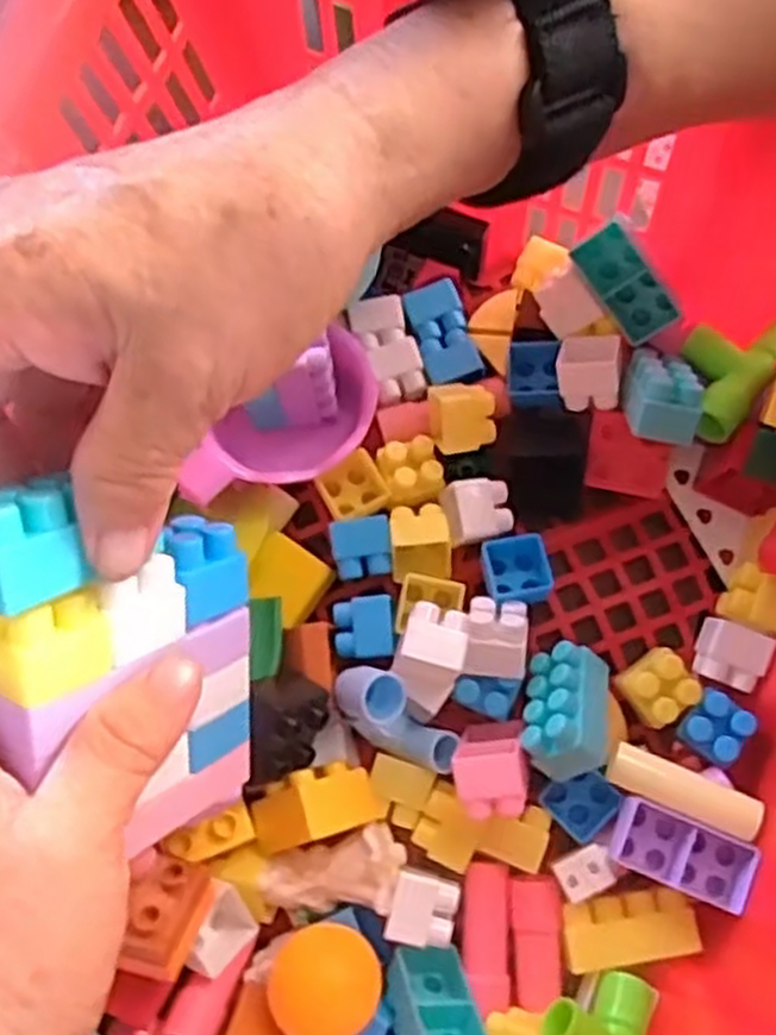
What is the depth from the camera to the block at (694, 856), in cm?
34.4
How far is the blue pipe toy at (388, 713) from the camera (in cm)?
35.6
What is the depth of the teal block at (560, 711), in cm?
35.1
